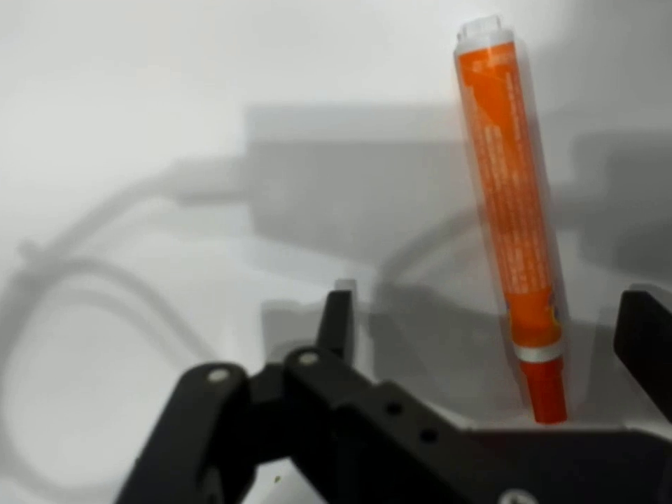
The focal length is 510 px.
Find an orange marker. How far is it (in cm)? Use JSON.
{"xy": [512, 195], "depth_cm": 15.6}
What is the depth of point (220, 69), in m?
0.158
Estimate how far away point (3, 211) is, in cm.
17.6
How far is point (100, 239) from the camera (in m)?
0.179
